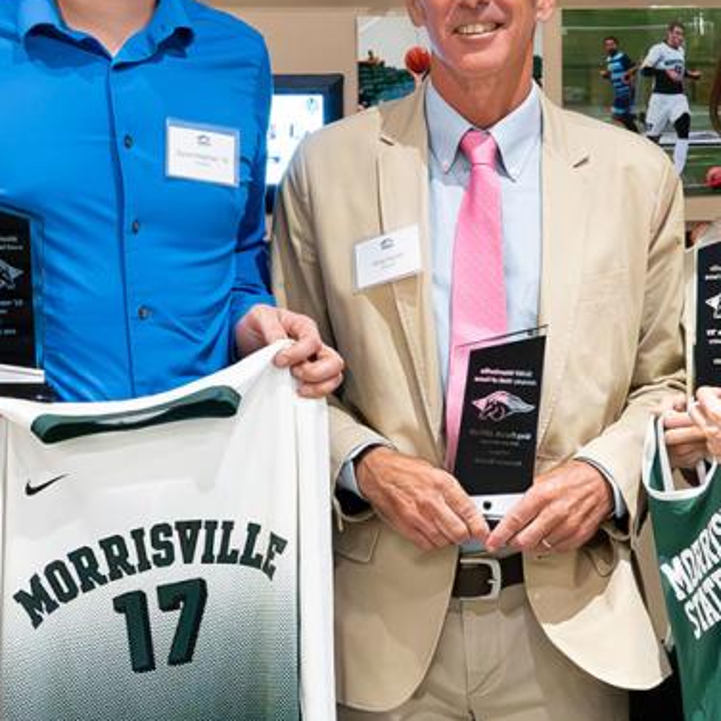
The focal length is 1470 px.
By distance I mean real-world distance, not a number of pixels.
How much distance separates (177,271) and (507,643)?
76cm

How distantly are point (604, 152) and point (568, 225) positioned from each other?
0.15 m

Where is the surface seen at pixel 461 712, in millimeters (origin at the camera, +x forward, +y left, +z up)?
(2295, -156, -545)

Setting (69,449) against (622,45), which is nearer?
(69,449)

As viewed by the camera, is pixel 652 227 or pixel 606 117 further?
pixel 606 117

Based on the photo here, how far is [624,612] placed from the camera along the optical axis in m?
2.25

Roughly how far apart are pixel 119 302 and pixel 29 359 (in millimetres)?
177

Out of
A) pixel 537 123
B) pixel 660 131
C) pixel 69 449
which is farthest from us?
pixel 660 131

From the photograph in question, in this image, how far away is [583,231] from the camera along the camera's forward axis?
2265 mm

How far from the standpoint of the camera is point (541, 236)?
228 cm

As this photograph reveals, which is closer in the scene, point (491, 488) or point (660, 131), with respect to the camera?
point (491, 488)

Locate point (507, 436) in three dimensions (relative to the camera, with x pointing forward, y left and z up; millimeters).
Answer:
(2146, -214, -110)

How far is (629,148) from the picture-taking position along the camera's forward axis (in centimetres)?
234

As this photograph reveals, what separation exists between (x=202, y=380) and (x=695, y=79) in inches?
80.2

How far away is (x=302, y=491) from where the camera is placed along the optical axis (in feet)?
6.86

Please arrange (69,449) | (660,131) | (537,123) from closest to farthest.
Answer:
(69,449) → (537,123) → (660,131)

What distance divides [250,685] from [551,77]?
6.60 ft

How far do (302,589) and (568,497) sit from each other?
409 millimetres

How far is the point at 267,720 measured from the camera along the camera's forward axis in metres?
2.12

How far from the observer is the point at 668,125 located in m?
3.60

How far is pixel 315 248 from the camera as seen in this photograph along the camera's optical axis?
93.7 inches

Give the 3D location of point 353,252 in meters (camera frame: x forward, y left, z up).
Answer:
(2.30, 0.01, 0.17)

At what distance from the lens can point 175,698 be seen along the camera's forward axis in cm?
211
